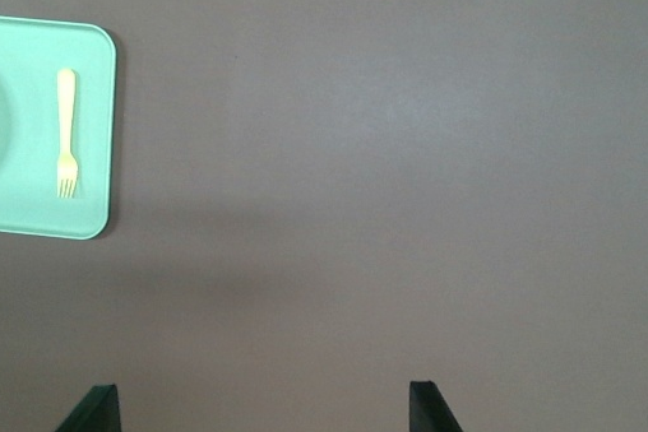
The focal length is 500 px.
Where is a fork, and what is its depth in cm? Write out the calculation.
Location: (66, 133)
Edges: (68, 69), (68, 198)
Size in pixels = 198 − 69 = 129 px
Actual size ≈ 16.0 cm
Distance = focal length × actual size ÷ size in pixels = 500 × 16.0 ÷ 129 = 62.0 cm
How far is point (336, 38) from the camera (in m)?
0.595
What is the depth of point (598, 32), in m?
0.585
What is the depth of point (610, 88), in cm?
59.3
